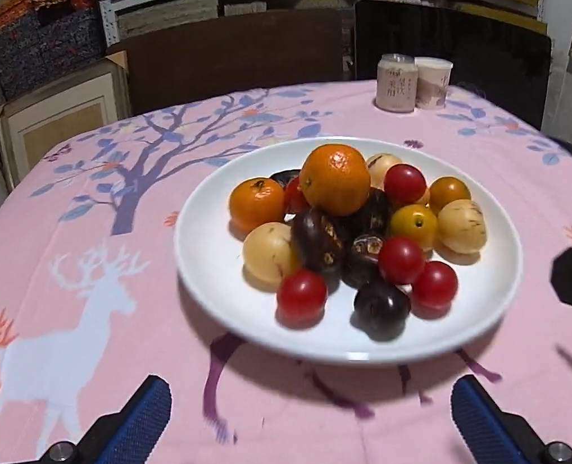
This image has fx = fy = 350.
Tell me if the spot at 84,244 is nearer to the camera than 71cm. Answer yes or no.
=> yes
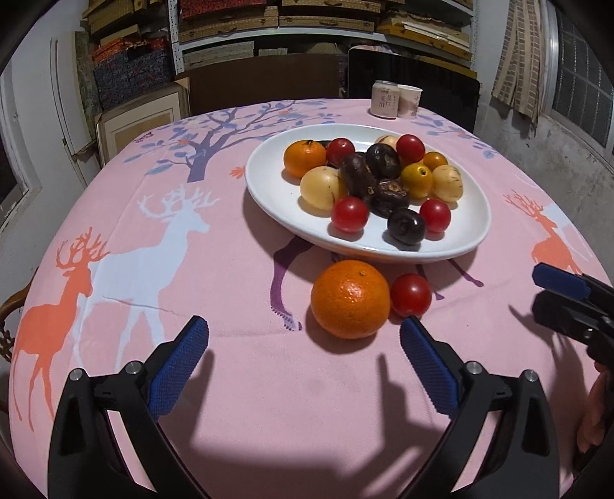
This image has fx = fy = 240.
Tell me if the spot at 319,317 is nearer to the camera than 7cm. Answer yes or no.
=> no
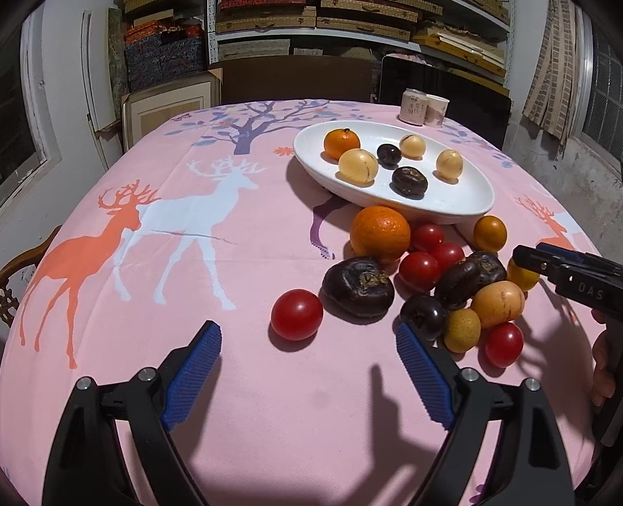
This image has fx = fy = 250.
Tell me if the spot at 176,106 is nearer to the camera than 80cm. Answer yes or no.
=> no
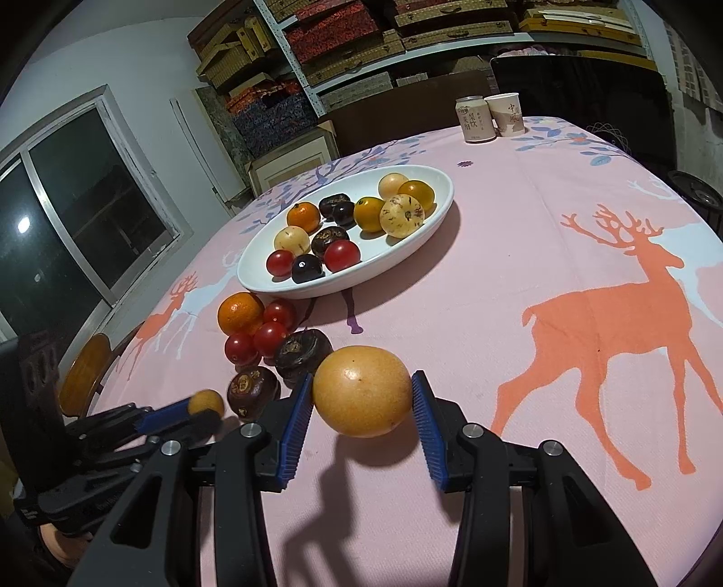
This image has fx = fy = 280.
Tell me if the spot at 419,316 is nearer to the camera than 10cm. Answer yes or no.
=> no
